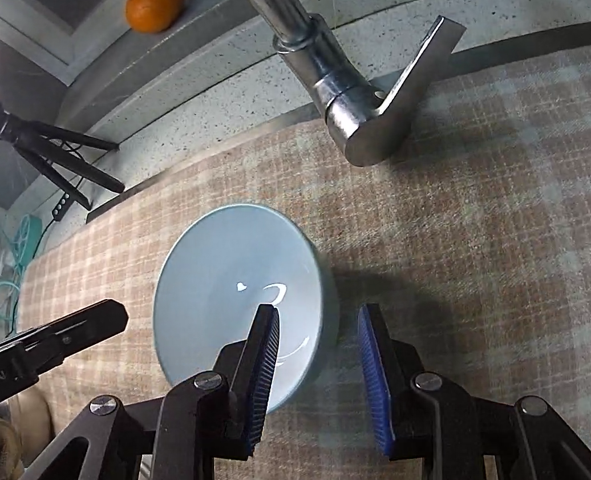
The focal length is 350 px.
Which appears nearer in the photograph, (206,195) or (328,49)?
(328,49)

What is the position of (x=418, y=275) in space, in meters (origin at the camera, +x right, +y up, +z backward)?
(0.068, -0.020, -0.187)

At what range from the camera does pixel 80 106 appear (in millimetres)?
412

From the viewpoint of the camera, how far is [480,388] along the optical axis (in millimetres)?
154

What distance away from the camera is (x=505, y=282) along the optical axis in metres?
0.162

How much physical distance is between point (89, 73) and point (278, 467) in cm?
56.9

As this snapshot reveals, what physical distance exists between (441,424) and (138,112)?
1.559 ft

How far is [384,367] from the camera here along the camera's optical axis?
0.085 meters

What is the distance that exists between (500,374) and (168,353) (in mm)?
183

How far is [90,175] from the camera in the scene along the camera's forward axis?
0.390m

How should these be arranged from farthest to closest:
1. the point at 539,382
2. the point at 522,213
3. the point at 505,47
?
1. the point at 505,47
2. the point at 522,213
3. the point at 539,382

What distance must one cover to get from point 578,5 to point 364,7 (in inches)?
8.63

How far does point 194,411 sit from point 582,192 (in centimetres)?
20.9

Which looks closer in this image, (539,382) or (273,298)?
(539,382)

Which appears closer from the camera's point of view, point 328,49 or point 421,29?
point 328,49

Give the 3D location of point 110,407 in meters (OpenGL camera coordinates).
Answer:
(-0.043, -0.039, -0.067)

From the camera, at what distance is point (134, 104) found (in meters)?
0.400

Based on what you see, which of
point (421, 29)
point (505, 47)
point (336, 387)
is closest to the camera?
point (336, 387)

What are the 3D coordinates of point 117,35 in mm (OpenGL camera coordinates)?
(-275, 301, -417)

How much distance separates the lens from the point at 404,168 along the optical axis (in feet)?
0.682

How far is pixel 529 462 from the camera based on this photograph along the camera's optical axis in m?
0.047

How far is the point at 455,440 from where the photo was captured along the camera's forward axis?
0.187 ft

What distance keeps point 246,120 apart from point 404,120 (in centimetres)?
20.1
